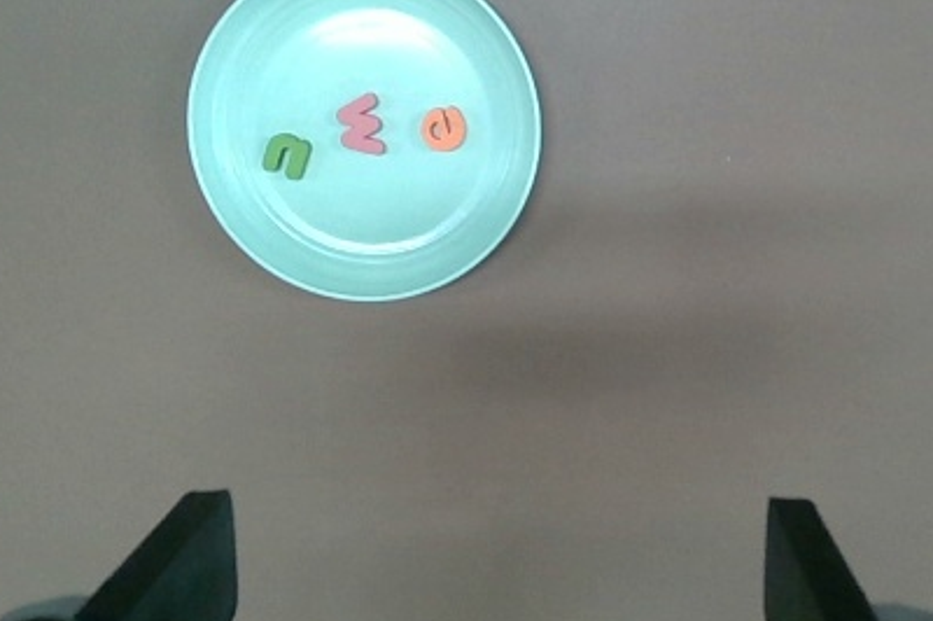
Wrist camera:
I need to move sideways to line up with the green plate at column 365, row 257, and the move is 10.6 cm left.
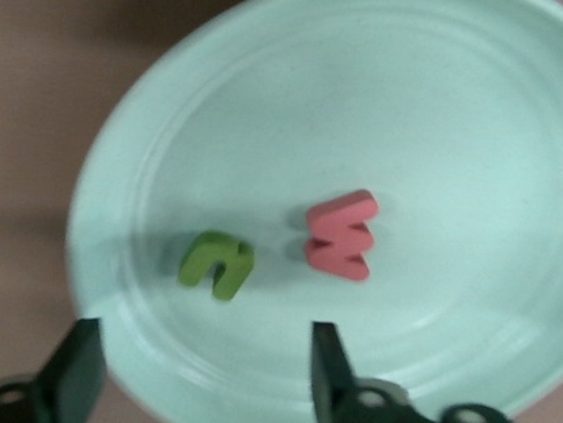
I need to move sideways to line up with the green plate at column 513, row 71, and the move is 9.9 cm right.
